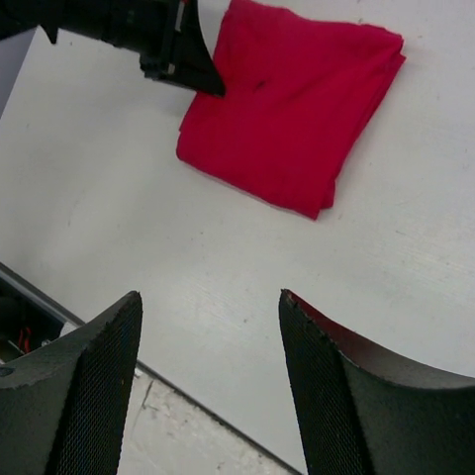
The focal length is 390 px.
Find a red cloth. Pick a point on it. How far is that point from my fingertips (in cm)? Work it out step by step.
Where the fingertips would meet: pixel (211, 290), depth ~ 14.9 cm
Red cloth: pixel (307, 81), depth ~ 43.1 cm
Ahead = object depth - fingertip depth = 43.1 - 14.9 = 28.2 cm
Right of the fingertips ~ 10.4 cm
Down from the fingertips ~ -19.8 cm
Distance = sqrt(ahead**2 + right**2 + down**2) = sqrt(28.2**2 + 10.4**2 + (-19.8)**2) = 36.0 cm
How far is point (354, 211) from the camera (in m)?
0.424
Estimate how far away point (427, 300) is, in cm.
38.3
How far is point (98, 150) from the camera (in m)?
0.601
